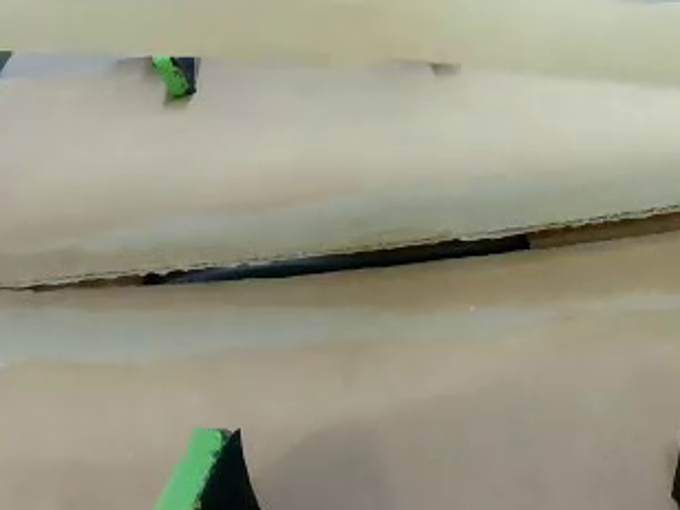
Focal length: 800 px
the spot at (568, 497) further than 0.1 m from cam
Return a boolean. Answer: true
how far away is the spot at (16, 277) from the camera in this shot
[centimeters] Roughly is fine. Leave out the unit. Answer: 22
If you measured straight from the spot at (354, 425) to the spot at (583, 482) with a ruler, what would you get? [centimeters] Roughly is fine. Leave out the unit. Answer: 5
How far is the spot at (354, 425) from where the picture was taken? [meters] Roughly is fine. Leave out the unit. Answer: 0.17
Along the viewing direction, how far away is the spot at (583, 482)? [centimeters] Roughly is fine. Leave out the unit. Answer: 15
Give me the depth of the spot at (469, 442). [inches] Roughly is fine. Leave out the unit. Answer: 6
